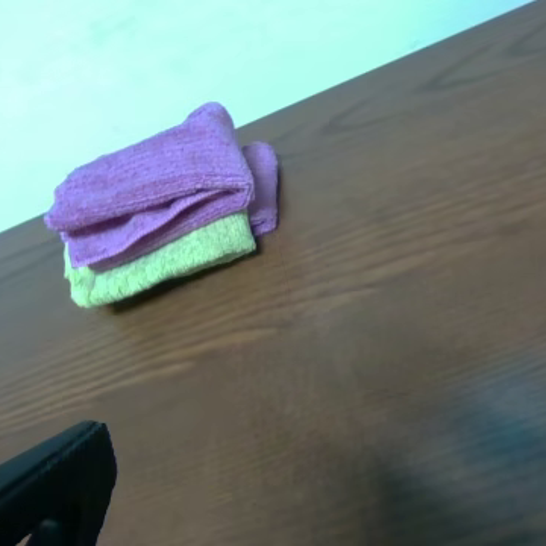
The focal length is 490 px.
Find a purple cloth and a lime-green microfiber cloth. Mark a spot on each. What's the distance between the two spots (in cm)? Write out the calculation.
Purple cloth: at (163, 187), depth: about 35.3 cm
Lime-green microfiber cloth: at (219, 241), depth: about 37.6 cm
Difference across the image: about 5.2 cm
Depth difference = 37.6 - 35.3 = 2.3 cm
Straight-line distance = sqrt(difference across the image^2 + depth difference^2) = sqrt(5.2^2 + 2.3^2) = 5.7 cm
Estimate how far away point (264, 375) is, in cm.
30.6
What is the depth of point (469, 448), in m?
0.232
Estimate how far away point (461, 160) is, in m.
0.397
